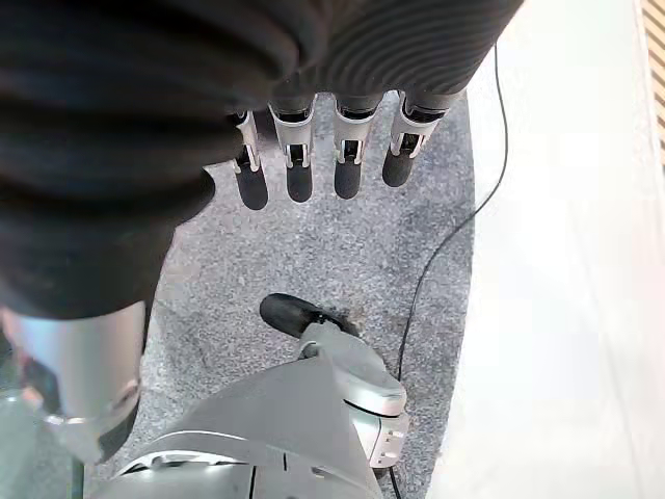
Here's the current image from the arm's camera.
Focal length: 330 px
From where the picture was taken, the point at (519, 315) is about 67.0 cm away.
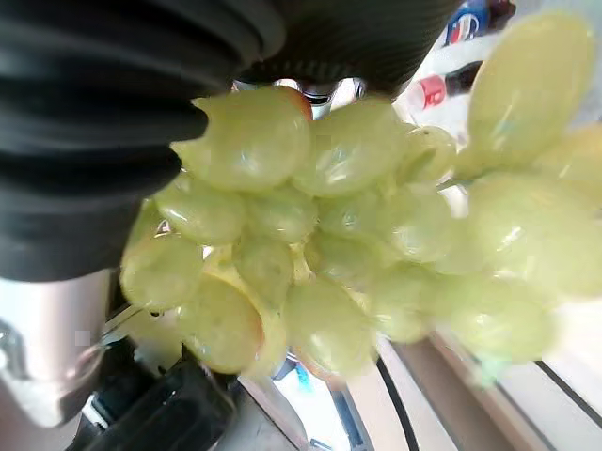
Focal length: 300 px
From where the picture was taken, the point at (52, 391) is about 7.0 cm away.
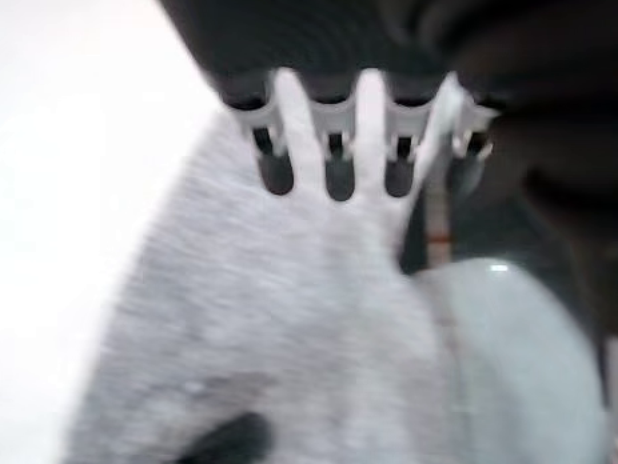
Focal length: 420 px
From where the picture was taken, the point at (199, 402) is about 58.0 cm away.
